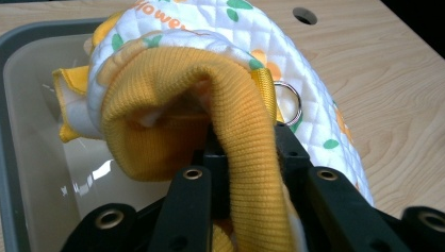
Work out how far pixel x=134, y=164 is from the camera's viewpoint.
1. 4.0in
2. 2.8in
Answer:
1
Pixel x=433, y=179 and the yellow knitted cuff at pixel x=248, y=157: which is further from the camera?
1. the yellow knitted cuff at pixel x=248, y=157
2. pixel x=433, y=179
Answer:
2
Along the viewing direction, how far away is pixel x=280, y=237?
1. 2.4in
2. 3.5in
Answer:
1
